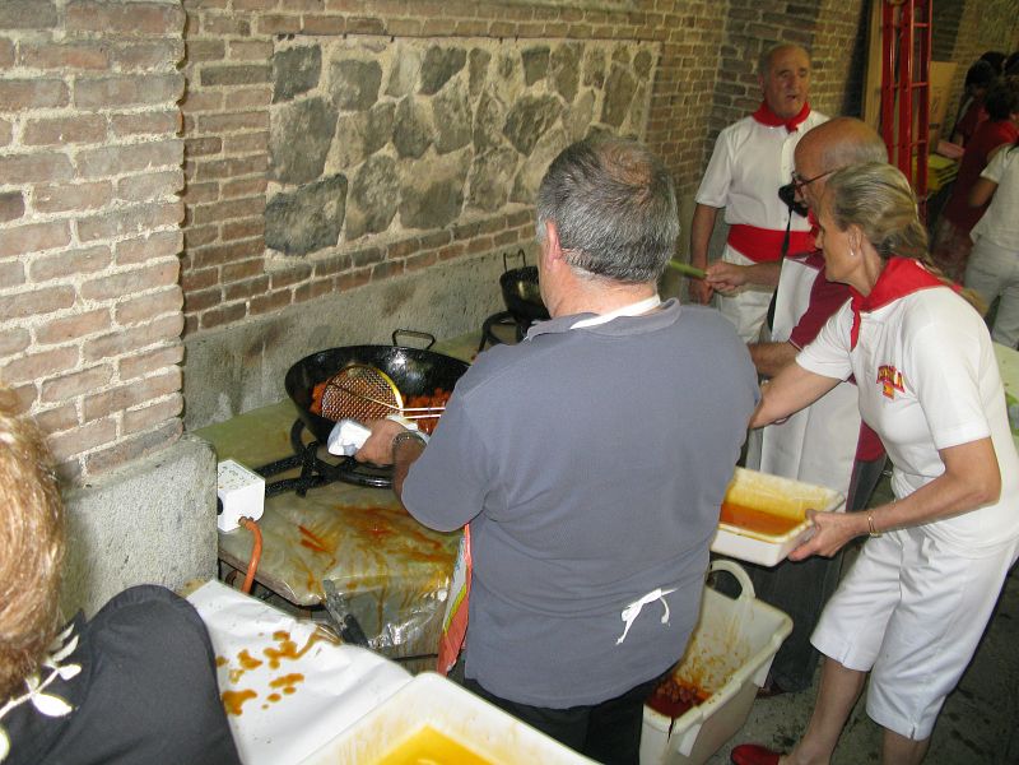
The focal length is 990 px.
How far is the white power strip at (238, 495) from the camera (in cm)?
316.2
